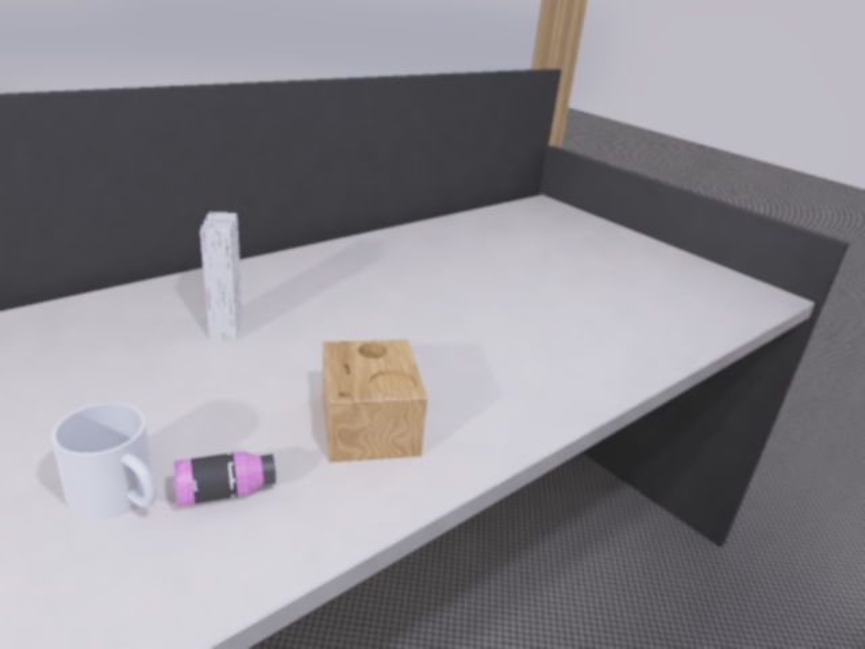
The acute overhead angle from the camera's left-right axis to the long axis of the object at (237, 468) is 19 degrees.
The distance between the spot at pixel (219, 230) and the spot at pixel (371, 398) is 31.3 cm.
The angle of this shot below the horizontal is 29 degrees.
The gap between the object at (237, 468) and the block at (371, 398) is 6.0 cm.
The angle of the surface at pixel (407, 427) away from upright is 0 degrees.
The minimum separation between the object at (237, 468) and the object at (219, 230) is 27.0 cm.
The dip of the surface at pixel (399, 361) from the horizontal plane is 0 degrees.
